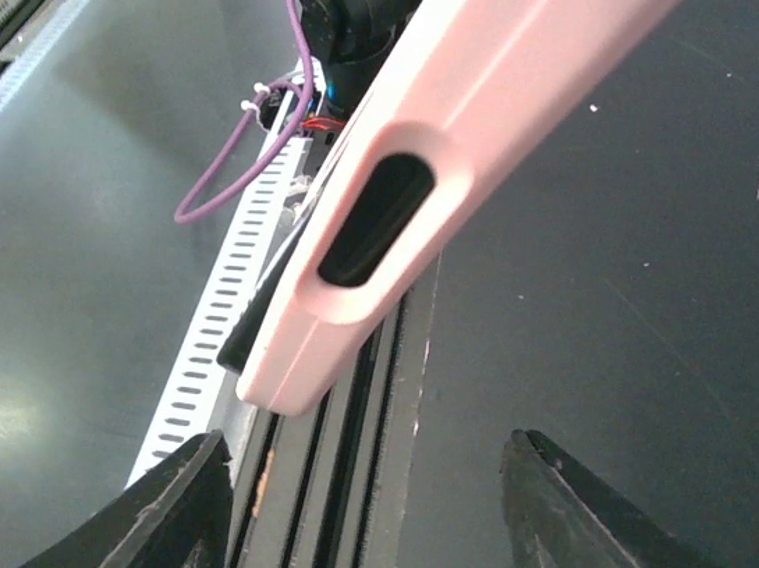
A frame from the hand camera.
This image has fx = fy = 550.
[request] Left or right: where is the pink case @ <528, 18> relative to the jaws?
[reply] right
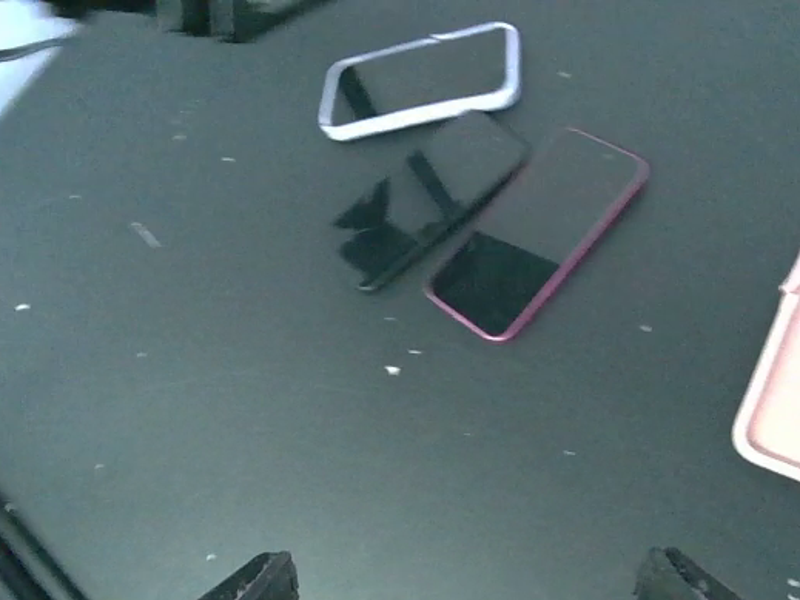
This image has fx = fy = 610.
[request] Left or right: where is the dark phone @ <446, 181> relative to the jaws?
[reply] left
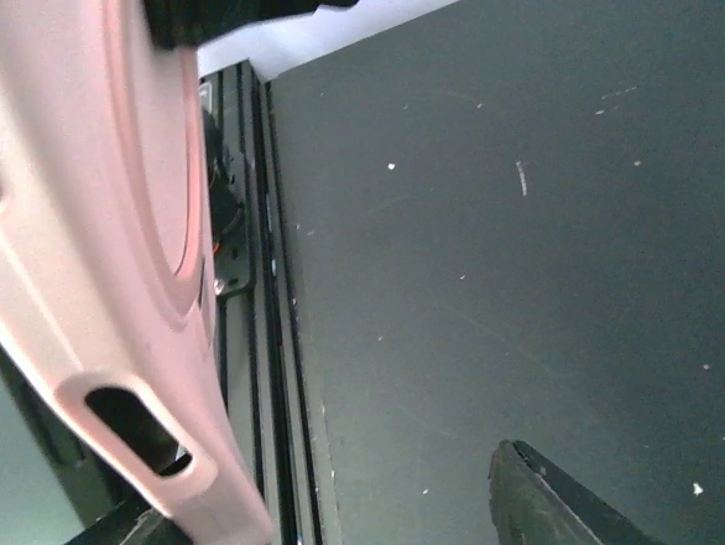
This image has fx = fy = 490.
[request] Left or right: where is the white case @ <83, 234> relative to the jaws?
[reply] left
